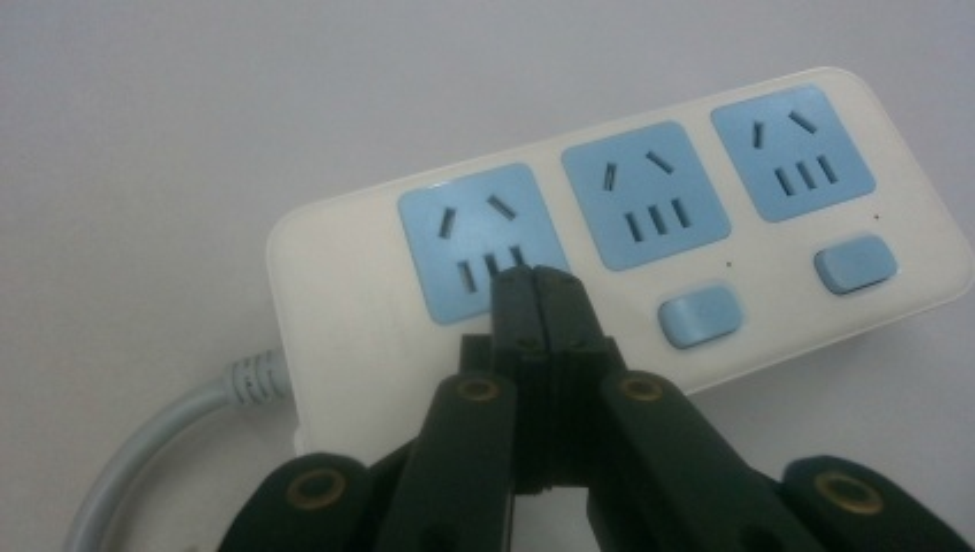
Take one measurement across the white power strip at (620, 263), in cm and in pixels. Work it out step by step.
Real span ≈ 16.4 cm
Edges: (287, 350), (931, 184)
Span in pixels = √((931 − 287)² + (350 − 184)²) = 665 px
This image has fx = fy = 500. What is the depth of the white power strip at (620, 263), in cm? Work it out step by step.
Distance = focal length × real span / span in pixels = 500 × 16.4 / 665 = 12.3 cm
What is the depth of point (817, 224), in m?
0.123
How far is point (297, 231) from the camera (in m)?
0.119
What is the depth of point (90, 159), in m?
0.155
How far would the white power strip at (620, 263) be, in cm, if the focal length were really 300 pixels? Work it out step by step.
Distance = focal length × real span / span in pixels = 300 × 16.4 / 665 = 7.4 cm
